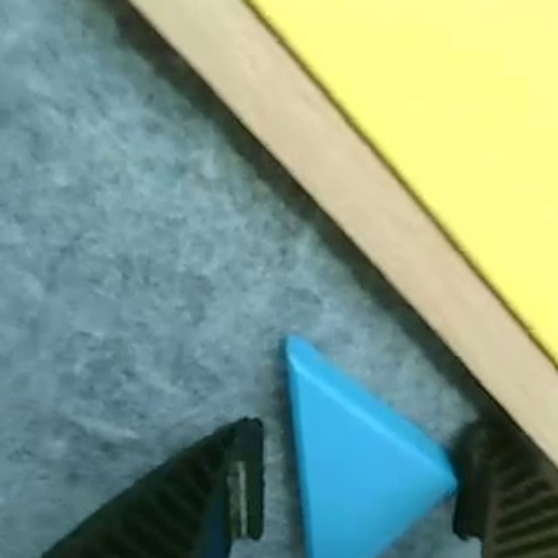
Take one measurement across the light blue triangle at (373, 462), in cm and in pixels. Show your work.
Real size ~ 2.2 cm
Endpoints: (299, 470), (446, 455)
Size in pixels = sqrt((446 - 299)**2 + (470 - 455)**2) = 148 px
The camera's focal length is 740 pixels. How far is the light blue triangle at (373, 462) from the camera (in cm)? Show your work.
Depth = focal length * real size / size in pixels = 740 * 2.2 / 148 = 11.0 cm
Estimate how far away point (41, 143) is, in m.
0.101
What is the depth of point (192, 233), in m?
0.106
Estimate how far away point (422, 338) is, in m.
0.111
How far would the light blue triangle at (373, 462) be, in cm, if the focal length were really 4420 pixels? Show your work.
Depth = focal length * real size / size in pixels = 4420 * 2.2 / 148 = 65.7 cm
